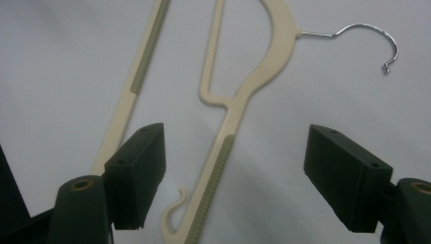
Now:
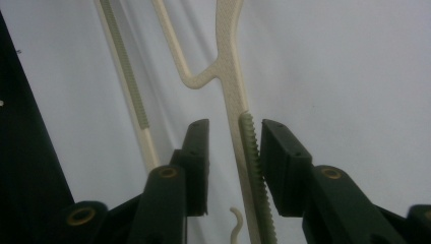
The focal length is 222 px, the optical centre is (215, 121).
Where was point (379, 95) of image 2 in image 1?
[383, 77]
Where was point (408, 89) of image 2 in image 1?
[411, 65]
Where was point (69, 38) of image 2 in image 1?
[44, 91]
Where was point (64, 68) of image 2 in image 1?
[39, 122]
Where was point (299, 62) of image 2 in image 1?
[287, 64]
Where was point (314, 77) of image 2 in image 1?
[308, 75]
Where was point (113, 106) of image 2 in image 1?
[95, 150]
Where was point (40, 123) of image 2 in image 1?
[11, 187]
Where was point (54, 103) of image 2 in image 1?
[28, 161]
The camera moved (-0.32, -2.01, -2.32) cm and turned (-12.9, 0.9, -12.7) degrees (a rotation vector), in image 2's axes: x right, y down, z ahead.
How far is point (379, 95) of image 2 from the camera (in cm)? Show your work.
Same point in image 1: (383, 77)
Lens distortion: small
With the camera's turn undone = (383, 77) rotated by (12.9, -0.9, 12.7) degrees = (398, 64)
Parallax in y = 64 - 95 = -31 px
Pixels from centre = 64 - 121 = -57 px
Depth = (focal length * move down - pixels from centre * move ahead) / parallax = (222 * (-2.01) - (-57) * (-2.32)) / (-31) = (-446.22 - 132.24) / (-31) = -578.46 / (-31) = 18.7 cm
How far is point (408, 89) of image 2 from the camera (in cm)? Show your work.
Same point in image 1: (411, 65)
Lens distortion: small
With the camera's turn undone = (411, 65) rotated by (12.9, -0.9, 12.7) degrees = (430, 58)
Parallax in y = 58 - 89 = -31 px
Pixels from centre = 58 - 121 = -63 px
Depth = (focal length * move down - pixels from centre * move ahead) / parallax = (222 * (-2.01) - (-63) * (-2.32)) / (-31) = (-446.22 - 146.16) / (-31) = -592.38 / (-31) = 19.1 cm
